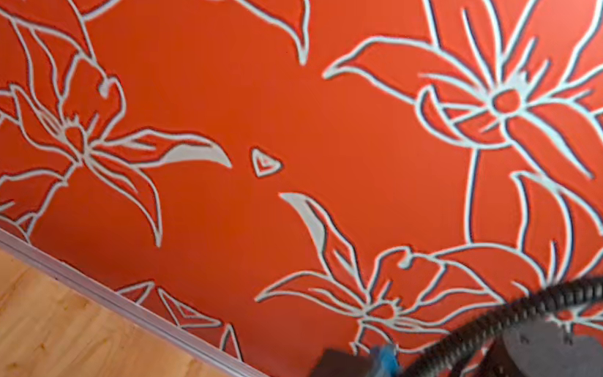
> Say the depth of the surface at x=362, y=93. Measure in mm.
Approx. 593 millimetres
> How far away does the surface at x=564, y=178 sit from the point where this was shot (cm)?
Approx. 61.2 centimetres
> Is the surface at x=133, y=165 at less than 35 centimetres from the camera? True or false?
False
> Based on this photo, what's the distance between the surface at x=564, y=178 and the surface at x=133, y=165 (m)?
Approx. 0.529 metres
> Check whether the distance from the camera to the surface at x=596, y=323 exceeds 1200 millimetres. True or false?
False
